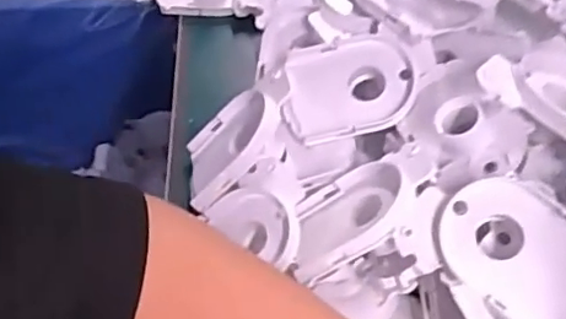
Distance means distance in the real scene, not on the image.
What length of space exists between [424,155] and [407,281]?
3.04 inches

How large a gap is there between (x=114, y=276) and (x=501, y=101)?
0.246 m

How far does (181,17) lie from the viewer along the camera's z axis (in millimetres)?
571

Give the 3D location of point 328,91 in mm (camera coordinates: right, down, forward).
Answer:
(30, -46, 472)

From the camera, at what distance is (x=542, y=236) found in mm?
381

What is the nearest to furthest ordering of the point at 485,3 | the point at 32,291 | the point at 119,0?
the point at 32,291 → the point at 485,3 → the point at 119,0

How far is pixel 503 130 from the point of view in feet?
1.361

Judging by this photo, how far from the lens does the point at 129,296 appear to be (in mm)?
279

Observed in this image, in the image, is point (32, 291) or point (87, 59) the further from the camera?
point (87, 59)

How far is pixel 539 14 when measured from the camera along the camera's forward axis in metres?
0.465

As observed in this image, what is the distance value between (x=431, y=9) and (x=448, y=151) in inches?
4.11

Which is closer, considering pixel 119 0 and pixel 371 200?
pixel 371 200

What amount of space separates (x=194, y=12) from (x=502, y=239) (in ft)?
0.997

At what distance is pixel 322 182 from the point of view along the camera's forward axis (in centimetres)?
44.1

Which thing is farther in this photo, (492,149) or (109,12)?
(109,12)

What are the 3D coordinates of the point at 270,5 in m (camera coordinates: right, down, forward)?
(-0.010, -0.115, 0.522)

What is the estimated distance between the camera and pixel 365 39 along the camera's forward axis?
0.466 m

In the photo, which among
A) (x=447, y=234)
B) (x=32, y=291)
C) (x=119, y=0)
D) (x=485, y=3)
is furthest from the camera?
(x=119, y=0)

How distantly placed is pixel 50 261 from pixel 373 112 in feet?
0.841

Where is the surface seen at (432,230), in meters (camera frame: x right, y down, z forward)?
(0.081, 0.038, 0.388)

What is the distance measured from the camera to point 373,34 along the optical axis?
0.467m

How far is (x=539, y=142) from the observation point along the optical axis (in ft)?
1.439

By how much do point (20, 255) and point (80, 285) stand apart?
1.04 inches
